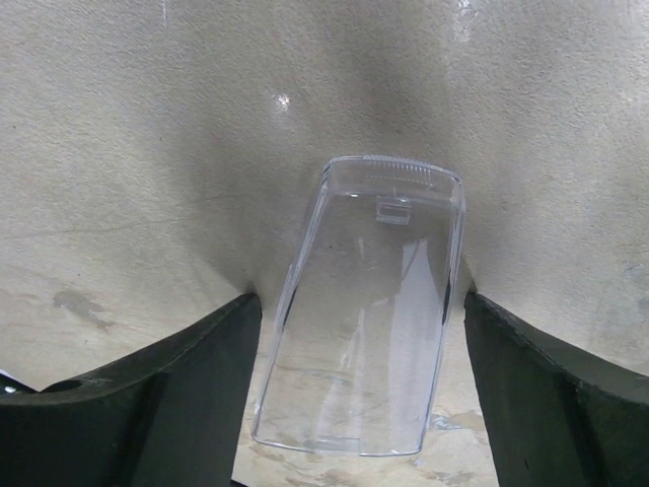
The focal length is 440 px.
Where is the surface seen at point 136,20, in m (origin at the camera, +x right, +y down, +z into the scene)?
(-0.039, -0.046, 0.095)

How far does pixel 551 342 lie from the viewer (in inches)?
3.75

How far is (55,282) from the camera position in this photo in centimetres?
15.4

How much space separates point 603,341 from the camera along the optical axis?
0.513 ft

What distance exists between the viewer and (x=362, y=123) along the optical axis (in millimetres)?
106

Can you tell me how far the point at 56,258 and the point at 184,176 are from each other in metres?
0.058

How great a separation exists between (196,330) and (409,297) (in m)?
0.070

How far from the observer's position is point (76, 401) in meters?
0.063

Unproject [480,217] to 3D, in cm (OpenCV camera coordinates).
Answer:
(4.4, -0.7, 12.2)

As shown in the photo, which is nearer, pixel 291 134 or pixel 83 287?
pixel 291 134

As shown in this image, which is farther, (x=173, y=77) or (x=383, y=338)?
(x=383, y=338)

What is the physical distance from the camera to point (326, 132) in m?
0.108

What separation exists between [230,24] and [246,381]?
96mm

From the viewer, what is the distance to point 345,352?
0.563 ft

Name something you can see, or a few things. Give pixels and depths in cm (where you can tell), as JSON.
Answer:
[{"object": "table", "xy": [79, 152], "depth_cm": 11.8}, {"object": "clear plastic cover", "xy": [363, 325]}]

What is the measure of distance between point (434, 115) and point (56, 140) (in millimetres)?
94

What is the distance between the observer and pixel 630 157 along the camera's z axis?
0.105 metres

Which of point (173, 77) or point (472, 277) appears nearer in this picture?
point (173, 77)
